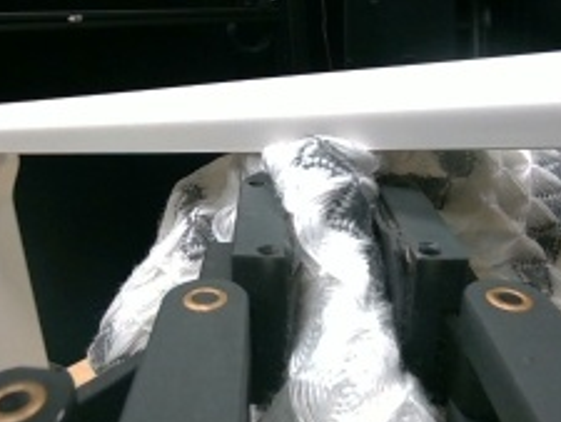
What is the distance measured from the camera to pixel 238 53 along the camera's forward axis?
168.3cm

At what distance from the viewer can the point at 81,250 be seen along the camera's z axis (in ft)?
4.556

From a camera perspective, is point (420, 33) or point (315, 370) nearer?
point (315, 370)

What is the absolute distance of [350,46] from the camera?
6.150ft

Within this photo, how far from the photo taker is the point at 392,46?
179.1 centimetres

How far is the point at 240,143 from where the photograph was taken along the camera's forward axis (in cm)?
10.3

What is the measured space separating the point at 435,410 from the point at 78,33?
138.2 cm

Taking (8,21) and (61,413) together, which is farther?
(8,21)

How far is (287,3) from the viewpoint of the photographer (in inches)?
65.34

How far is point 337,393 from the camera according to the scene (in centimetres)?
7.3

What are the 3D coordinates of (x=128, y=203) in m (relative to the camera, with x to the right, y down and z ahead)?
(-0.414, -0.022, 1.474)

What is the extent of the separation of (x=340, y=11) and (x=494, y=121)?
5.711 ft

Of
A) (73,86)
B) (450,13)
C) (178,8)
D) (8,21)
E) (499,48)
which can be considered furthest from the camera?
(499,48)

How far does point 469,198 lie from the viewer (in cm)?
11.3

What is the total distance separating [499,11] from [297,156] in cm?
230.5

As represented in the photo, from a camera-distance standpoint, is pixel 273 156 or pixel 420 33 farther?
pixel 420 33

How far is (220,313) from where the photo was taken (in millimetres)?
68

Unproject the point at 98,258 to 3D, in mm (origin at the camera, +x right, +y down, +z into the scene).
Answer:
(-478, 123, 1428)

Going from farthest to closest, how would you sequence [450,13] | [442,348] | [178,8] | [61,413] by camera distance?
[450,13] > [178,8] > [442,348] > [61,413]

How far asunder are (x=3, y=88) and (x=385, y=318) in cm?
129.5

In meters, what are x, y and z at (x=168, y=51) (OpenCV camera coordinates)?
(-0.313, -0.445, 1.483)

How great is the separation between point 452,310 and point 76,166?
1381 mm

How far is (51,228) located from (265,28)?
895 mm
